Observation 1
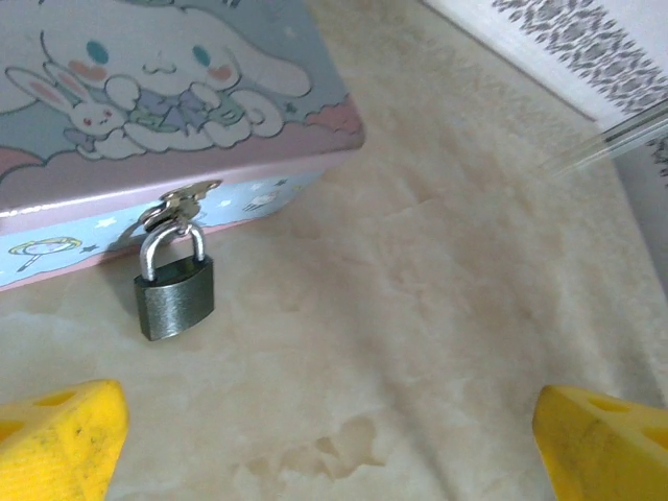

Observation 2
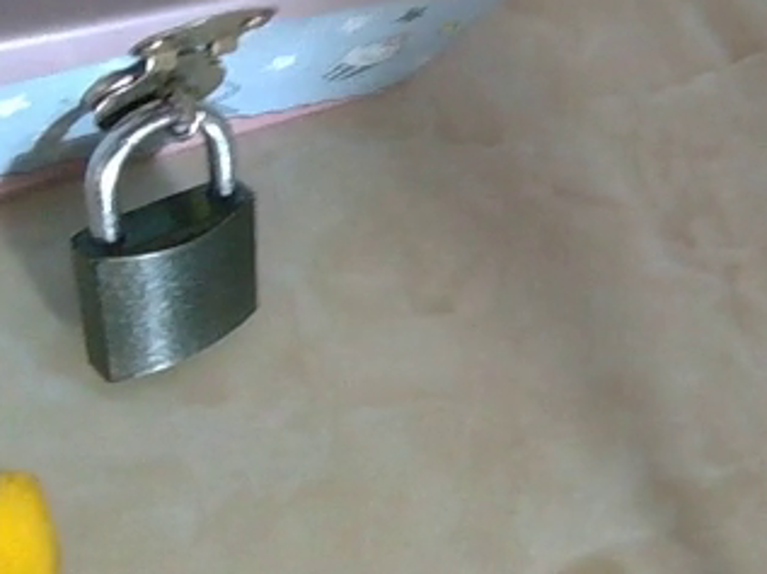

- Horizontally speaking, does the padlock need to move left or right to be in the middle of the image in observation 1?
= right
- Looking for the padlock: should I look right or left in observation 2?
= left
